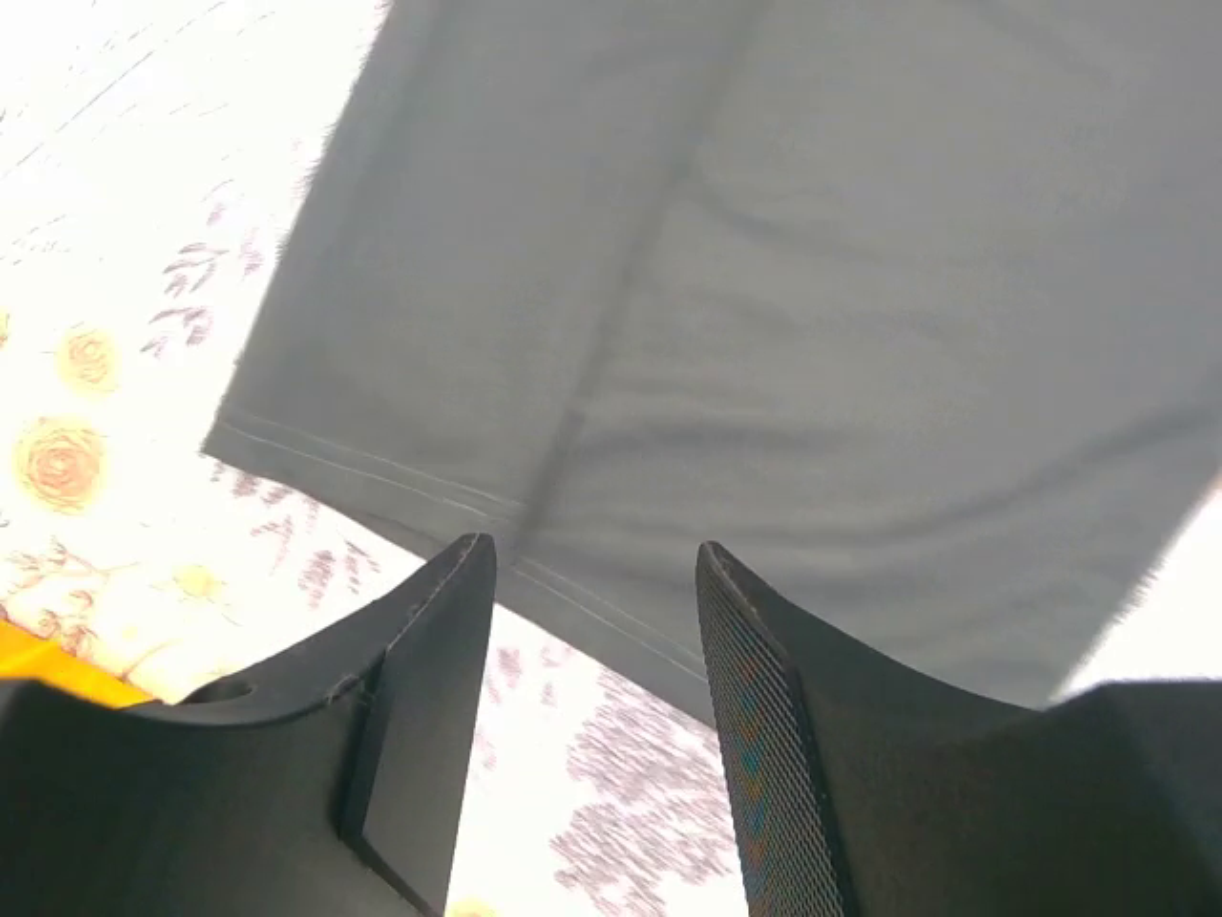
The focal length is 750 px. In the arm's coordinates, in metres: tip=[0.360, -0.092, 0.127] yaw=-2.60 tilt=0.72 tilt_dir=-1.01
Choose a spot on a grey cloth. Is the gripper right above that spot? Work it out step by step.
Grey cloth: at (829, 287)
Where the gripper would land: (599, 464)
Offset right in the image ≈ 0.078 m
Offset up in the image ≈ 0.062 m
Image right, in the arm's axes = (cos(yaw), sin(yaw)) = (cos(-2.60), sin(-2.60)) = (-0.857, -0.516)
Image up, in the arm's axes = (-sin(yaw), cos(yaw)) = (0.516, -0.857)
Move = offset right × image right + offset up × image up = 0.078 × (-0.857, -0.516) + 0.062 × (0.516, -0.857) = (-0.035, -0.093) m
New position = tip + move = (0.360, -0.092) + (-0.035, -0.093) = (0.325, -0.185) m
Length of the move = √((-0.035)² + (-0.093)²) = 0.099 m
Lined up (within 0.02 m)? 0.099 ≥ 0.02, so no
